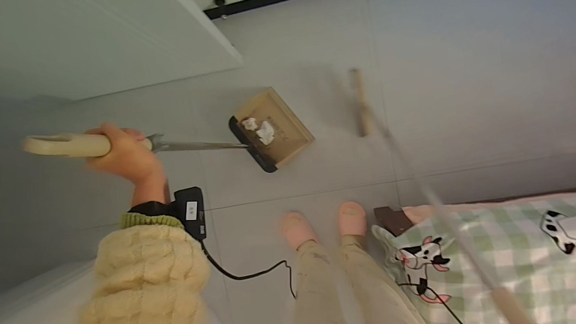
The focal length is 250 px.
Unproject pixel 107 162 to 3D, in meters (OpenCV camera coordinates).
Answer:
(-0.235, 0.001, 0.330)

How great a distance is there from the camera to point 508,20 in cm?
130.1

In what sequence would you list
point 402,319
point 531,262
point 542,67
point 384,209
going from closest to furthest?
point 402,319
point 531,262
point 384,209
point 542,67

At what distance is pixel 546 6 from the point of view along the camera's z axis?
1201 millimetres

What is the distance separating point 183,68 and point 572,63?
1.809 metres

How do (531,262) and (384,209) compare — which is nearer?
(531,262)

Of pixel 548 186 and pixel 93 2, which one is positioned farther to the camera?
pixel 548 186

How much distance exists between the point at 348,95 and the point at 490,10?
1035mm

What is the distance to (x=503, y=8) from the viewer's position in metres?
1.302

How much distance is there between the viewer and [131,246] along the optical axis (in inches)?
10.66

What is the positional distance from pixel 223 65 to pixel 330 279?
88.9 cm

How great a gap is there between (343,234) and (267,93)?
2.133ft

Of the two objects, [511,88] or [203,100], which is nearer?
[203,100]

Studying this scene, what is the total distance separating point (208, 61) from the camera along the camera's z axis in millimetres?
954

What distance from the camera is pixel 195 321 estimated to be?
0.259m

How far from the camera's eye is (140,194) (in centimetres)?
33.1

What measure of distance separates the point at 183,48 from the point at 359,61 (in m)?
0.671

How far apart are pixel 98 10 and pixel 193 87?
48.6 centimetres

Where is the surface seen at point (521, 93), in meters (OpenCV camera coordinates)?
(1.305, -0.381, 1.416)

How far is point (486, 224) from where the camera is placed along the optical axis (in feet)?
2.111

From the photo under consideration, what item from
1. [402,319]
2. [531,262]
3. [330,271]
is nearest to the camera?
[402,319]

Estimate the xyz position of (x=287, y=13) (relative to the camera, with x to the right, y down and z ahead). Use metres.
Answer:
(-0.004, -0.693, 1.185)

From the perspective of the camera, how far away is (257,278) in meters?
1.233
